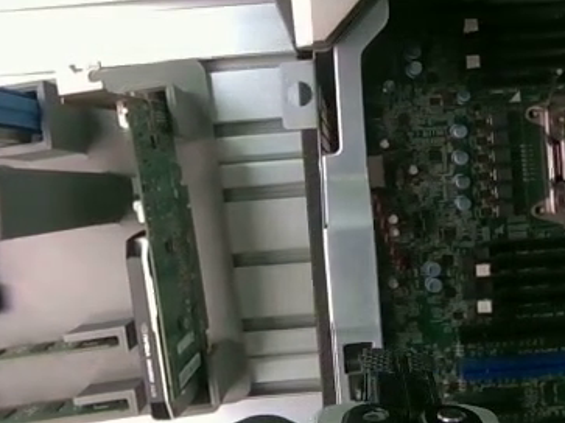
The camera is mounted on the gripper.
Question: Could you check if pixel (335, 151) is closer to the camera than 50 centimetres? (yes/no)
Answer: Yes.

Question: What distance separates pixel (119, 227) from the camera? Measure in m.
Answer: Approx. 0.378 metres.

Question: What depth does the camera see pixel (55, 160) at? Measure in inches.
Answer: Approx. 15.0 inches.

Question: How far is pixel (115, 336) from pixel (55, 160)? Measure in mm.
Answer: Approx. 110 millimetres.

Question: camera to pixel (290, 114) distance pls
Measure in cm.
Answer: Approx. 21.9 centimetres.

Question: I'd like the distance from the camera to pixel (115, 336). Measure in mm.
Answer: Approx. 366 millimetres.

